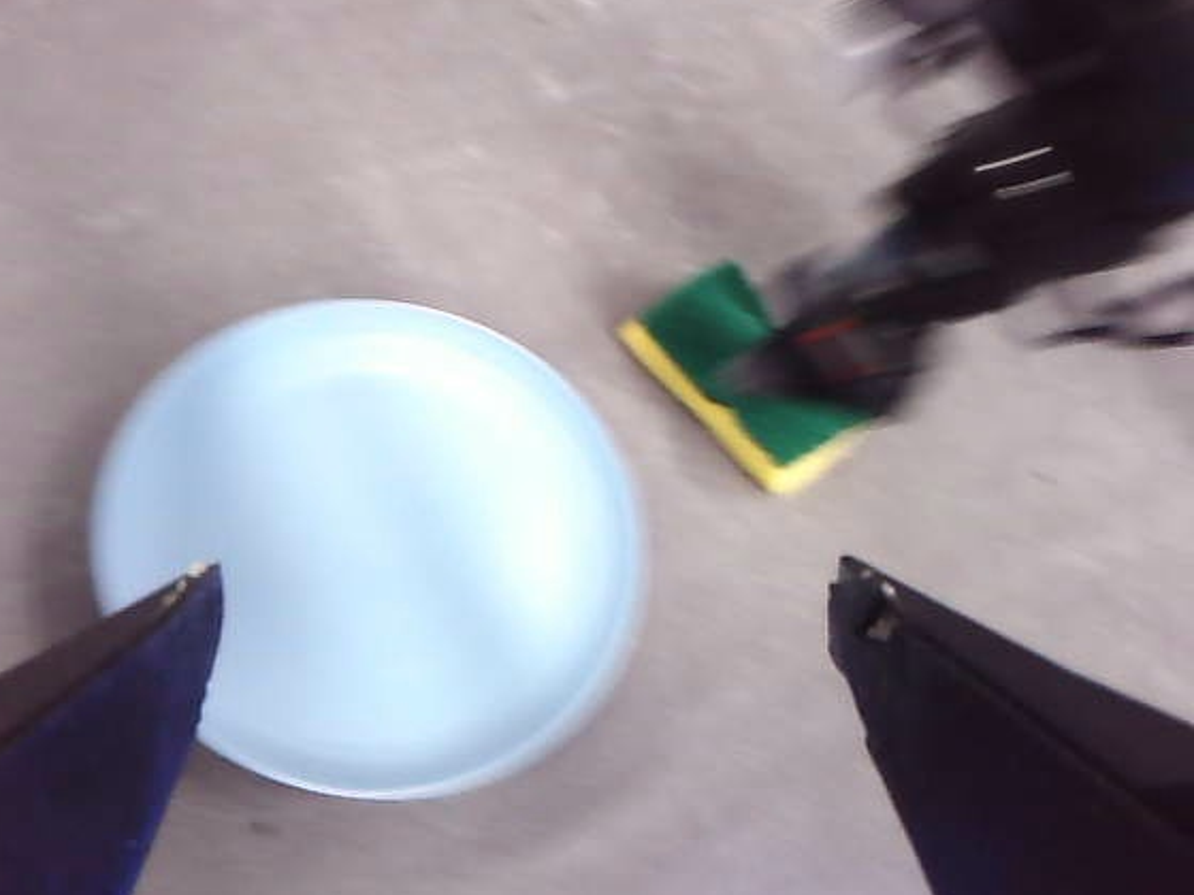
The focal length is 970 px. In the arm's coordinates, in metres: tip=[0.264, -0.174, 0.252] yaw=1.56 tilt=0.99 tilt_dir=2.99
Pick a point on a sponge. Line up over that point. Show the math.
Sponge: pixel (706, 324)
Where the gripper would land: (380, 889)
Error right in the image ≈ 0.126 m
Error up in the image ≈ 0.231 m
Image right, in the arm's axes = (cos(yaw), sin(yaw)) = (cos(1.56), sin(1.56)) = (0.011, 1.000)
Image up, in the arm's axes = (-sin(yaw), cos(yaw)) = (-1.000, 0.011)
Move = error right · image right + error up · image up = 0.126 · (0.011, 1.000) + 0.231 · (-1.000, 0.011) = (-0.230, 0.129) m
Goal = tip + move = (0.264, -0.174) + (-0.230, 0.129) = (0.034, -0.045) m
Distance to move = √((-0.230)² + 0.129²) = 0.264 m
Lined up before moving (within 0.02 m)? 0.264 ≥ 0.02, so no
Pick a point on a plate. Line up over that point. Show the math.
Plate: pixel (367, 535)
Where the gripper would land: (380, 889)
Error right in the image ≈ -0.017 m
Error up in the image ≈ 0.123 m
Image right, in the arm's axes = (cos(yaw), sin(yaw)) = (cos(1.56), sin(1.56)) = (0.011, 1.000)
Image up, in the arm's axes = (-sin(yaw), cos(yaw)) = (-1.000, 0.011)
Move = error right · image right + error up · image up = -0.017 · (0.011, 1.000) + 0.123 · (-1.000, 0.011) = (-0.123, -0.016) m
Goal = tip + move = (0.264, -0.174) + (-0.123, -0.016) = (0.141, -0.190) m
Distance to move = √((-0.123)² + (-0.016)²) = 0.124 m
Lined up before moving (within 0.02 m)? 0.124 ≥ 0.02, so no
